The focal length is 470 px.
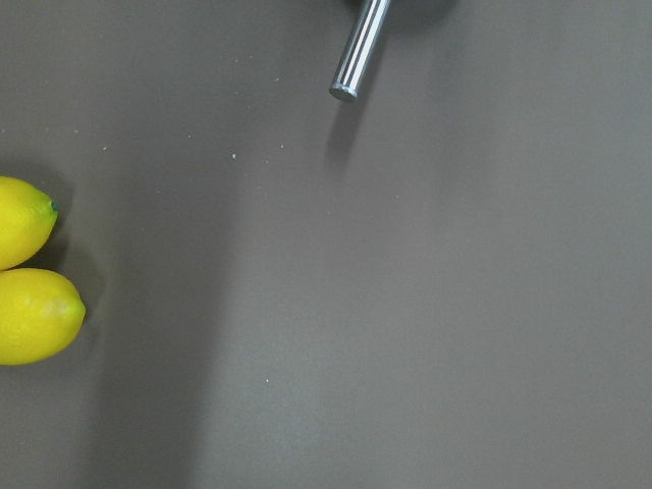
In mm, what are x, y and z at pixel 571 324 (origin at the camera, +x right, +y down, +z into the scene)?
(192, 64, 372)

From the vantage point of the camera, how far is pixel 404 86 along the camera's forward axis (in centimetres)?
35.8

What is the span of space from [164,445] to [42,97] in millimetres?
285

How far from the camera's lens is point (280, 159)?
36.0 centimetres

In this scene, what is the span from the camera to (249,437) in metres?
0.374

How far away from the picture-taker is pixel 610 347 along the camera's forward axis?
37.3 cm

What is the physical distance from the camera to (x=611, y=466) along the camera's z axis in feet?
1.246

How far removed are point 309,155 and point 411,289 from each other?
0.131 meters

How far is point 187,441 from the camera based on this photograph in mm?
374

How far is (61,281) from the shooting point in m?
0.329

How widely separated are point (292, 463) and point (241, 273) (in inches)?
6.19

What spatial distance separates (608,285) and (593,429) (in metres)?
0.117

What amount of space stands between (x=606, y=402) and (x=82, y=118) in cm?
46.6

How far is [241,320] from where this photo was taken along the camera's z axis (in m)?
0.368

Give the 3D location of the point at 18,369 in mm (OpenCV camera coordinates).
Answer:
(-241, 99, 368)

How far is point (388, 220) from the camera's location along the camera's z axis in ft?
1.196

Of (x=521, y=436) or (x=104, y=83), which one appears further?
(x=521, y=436)

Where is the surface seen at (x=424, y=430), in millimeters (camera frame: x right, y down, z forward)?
(77, 150, 376)

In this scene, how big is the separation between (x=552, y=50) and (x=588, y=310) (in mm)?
203
